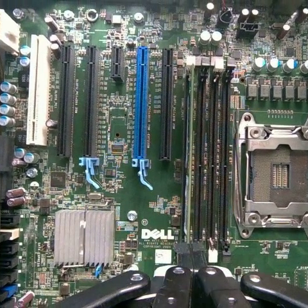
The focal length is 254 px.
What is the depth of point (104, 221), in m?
0.201
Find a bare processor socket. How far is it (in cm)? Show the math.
Location: (280, 176)
Edge pixels: (280, 125), (280, 227)
Size in pixels = 227 - 125 = 102 px
Actual size ≈ 8.4 cm
Distance = focal length × actual size / size in pixels = 254 × 8.4 / 102 = 20.9 cm
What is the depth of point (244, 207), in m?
0.205
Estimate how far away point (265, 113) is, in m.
0.212
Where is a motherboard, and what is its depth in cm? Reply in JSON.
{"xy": [166, 38], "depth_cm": 21.3}
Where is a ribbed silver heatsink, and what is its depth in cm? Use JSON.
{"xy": [83, 236], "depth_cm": 19.8}
